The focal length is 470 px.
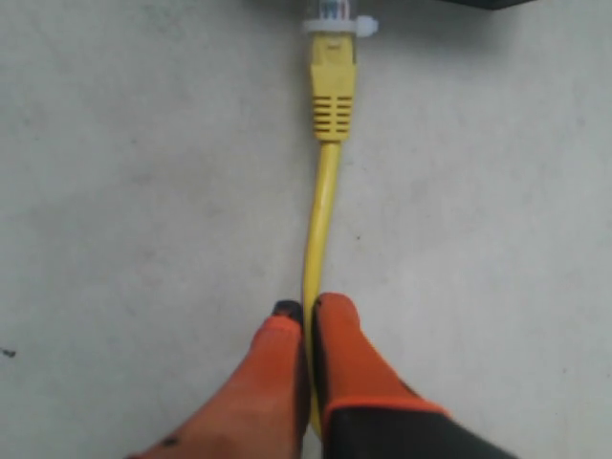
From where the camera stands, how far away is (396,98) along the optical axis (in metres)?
0.15

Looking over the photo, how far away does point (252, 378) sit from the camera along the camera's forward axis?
81 mm

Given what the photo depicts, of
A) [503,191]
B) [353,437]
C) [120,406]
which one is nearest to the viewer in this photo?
[353,437]

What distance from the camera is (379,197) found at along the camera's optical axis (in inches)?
6.10

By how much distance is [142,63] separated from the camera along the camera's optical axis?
0.420ft

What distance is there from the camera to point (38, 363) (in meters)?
0.14

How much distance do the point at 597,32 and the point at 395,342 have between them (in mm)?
130

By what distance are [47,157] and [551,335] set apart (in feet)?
0.61

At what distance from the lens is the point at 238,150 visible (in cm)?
13.9

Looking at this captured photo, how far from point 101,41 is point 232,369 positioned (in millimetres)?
103

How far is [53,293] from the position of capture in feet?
0.43

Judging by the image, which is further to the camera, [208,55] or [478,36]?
[478,36]

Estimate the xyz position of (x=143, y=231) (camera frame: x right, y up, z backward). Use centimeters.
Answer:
(-4.6, -0.6, -13.6)

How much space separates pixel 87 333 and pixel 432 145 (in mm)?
121

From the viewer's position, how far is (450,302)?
0.559ft

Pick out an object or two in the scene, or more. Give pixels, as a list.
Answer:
- yellow ethernet cable (324, 191)

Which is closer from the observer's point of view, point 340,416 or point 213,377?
point 340,416

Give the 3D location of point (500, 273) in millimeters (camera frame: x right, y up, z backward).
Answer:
(72, -23, -174)
